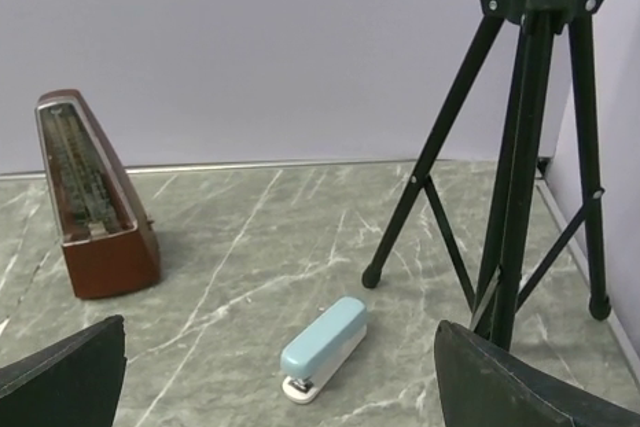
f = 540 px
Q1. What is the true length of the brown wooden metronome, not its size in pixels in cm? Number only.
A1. 20.9

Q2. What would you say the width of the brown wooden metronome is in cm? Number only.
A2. 7.7

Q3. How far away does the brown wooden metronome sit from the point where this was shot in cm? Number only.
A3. 54.9

